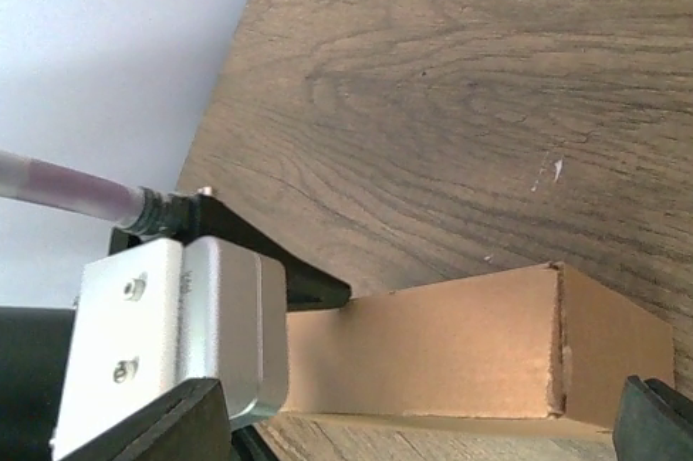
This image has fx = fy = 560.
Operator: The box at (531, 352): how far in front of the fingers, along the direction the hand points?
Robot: That'd be 0.067 meters.
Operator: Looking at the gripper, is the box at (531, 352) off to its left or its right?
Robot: For the box at (531, 352), it's right.
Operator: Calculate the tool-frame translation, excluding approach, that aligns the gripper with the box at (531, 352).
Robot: Shift 0.035 meters to the right and 0.042 meters down.
